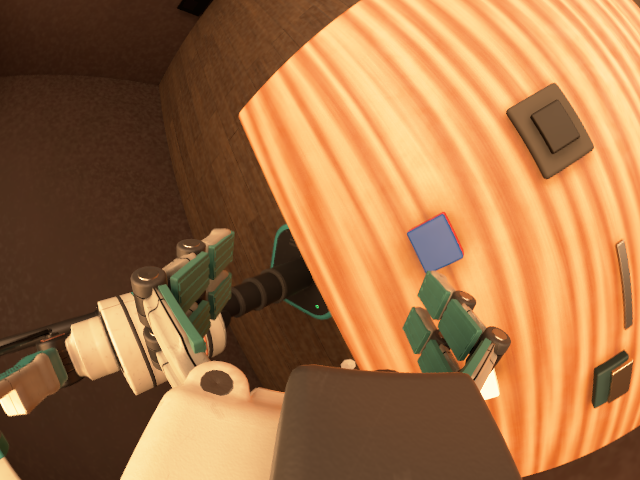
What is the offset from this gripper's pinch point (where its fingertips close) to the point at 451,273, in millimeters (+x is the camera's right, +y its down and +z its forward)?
(172, 16, 141)

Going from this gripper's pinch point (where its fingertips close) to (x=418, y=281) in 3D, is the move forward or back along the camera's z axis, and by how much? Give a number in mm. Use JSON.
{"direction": "forward", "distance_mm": 168}

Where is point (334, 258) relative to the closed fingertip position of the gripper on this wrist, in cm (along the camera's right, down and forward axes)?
(1.9, 0.1, 23.5)

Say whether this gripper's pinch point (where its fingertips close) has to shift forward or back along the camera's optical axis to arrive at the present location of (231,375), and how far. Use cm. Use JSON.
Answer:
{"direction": "back", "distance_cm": 10.0}

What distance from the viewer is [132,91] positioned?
83.23 inches

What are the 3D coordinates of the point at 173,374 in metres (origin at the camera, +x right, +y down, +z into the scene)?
(-0.056, 0.051, 0.070)

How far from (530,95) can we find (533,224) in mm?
171

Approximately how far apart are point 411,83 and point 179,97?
2967mm

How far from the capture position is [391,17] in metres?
0.256

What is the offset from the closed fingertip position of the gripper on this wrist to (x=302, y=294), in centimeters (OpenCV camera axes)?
(-9.9, 26.7, 113.5)

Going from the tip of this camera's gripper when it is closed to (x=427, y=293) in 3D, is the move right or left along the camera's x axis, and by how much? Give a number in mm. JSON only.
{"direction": "right", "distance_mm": 61}

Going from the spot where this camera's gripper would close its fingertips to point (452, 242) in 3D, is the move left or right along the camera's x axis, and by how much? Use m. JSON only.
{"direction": "right", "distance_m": 0.148}

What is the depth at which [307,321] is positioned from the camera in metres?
1.560

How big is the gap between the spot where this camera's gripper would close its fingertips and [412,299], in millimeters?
226

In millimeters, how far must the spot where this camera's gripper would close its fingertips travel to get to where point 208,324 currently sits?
74

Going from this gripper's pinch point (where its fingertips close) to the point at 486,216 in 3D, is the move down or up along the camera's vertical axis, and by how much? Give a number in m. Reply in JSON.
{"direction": "up", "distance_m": 0.058}

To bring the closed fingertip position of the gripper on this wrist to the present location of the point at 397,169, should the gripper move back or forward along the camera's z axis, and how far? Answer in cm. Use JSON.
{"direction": "forward", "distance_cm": 16.1}

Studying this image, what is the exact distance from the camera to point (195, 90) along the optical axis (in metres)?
1.949

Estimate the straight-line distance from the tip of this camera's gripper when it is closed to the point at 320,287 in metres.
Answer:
0.265

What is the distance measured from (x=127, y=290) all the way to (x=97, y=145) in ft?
5.181
